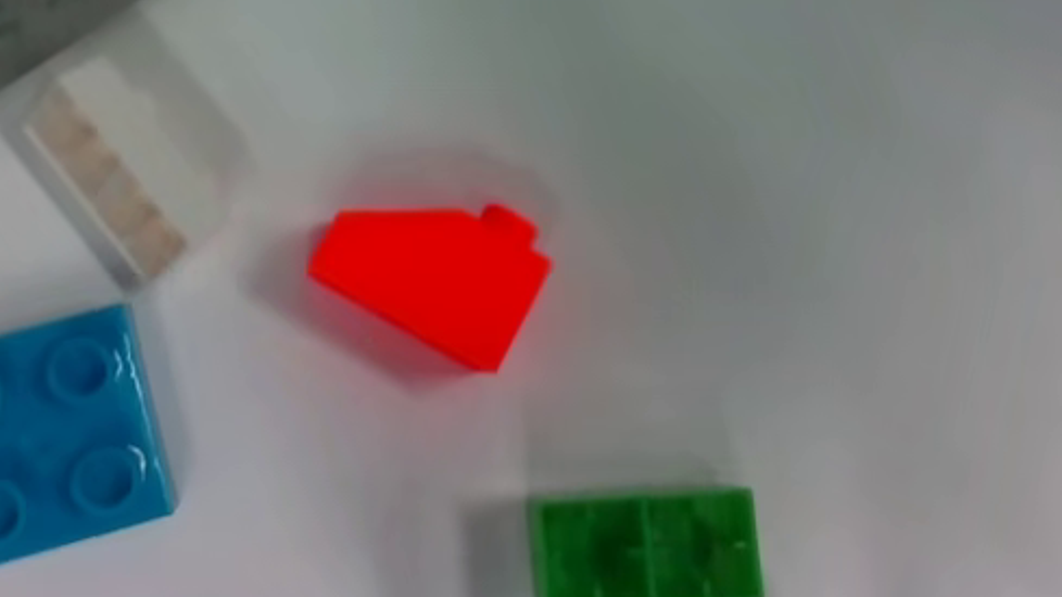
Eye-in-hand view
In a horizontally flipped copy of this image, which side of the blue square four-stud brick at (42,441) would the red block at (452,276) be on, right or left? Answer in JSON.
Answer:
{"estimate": "left"}
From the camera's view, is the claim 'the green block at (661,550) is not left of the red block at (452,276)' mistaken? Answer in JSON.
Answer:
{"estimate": "no"}
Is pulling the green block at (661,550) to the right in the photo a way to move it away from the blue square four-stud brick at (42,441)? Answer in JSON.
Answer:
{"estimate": "yes"}
